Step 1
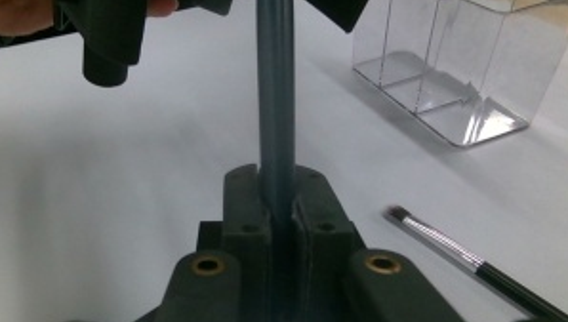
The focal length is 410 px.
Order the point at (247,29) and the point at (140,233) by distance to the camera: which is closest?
the point at (140,233)
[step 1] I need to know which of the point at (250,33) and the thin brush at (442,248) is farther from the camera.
the point at (250,33)
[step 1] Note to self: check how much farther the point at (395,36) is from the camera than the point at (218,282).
22.1 cm
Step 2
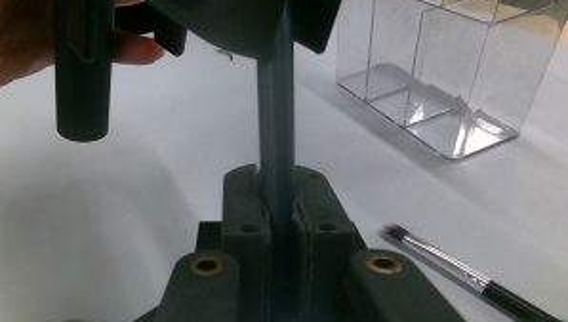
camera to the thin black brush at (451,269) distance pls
19.8 cm
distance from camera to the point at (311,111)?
31.5 cm
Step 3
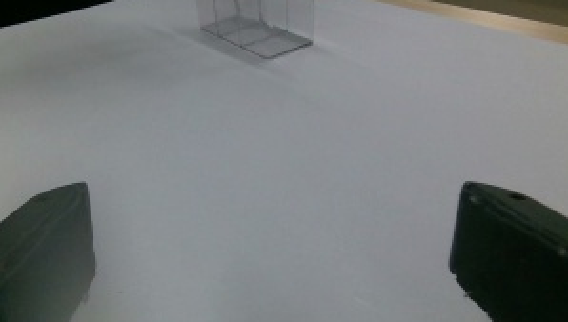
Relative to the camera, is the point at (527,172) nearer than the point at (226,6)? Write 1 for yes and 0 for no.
1
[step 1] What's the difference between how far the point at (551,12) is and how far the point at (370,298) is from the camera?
16.3 cm
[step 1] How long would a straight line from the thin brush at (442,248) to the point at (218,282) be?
16.9 cm
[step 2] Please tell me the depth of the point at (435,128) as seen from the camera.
26.1 cm
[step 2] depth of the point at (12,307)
18.6 cm
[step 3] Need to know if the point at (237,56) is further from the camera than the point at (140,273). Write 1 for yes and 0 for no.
1
